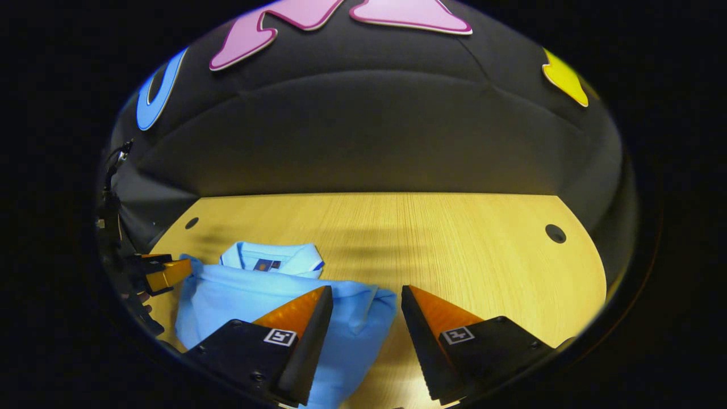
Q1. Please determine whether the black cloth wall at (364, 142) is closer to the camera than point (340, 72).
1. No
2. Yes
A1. 1

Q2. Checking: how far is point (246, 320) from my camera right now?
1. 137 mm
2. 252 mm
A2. 1

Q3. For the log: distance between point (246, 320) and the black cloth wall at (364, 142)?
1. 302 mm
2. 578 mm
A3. 1

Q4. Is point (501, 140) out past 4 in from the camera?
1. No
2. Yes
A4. 2

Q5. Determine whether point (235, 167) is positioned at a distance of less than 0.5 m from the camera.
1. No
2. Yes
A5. 2

